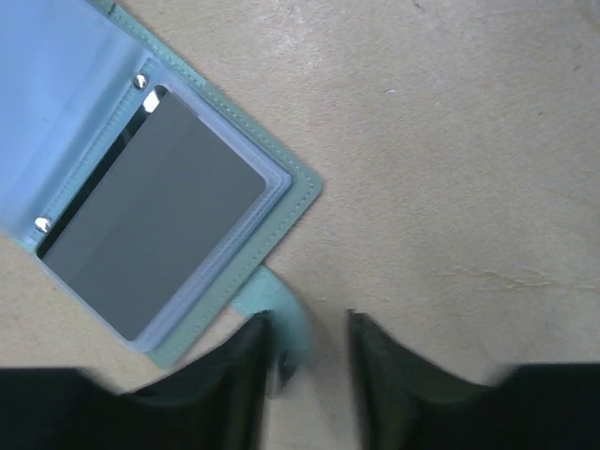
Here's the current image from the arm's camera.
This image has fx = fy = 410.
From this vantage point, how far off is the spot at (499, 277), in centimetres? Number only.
14.8

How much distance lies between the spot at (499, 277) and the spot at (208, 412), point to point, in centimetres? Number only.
12.2

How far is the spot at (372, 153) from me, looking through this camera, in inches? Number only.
5.9

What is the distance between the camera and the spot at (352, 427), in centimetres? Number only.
16.7

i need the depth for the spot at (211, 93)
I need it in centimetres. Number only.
15.4

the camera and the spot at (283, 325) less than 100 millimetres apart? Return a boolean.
false

